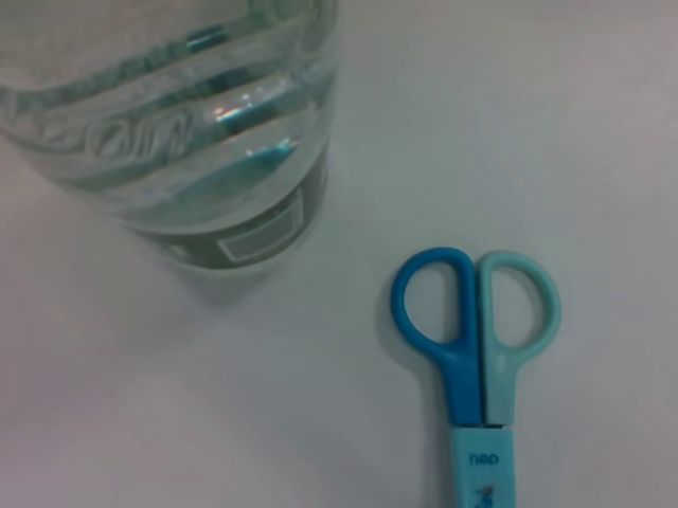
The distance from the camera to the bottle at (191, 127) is 9.2 centimeters.
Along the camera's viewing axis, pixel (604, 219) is 21.3 centimeters out.
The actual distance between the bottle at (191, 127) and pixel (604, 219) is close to 16.3 centimeters.
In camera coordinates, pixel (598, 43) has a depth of 22.2 centimeters.
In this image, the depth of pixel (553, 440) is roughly 20.1 centimeters.
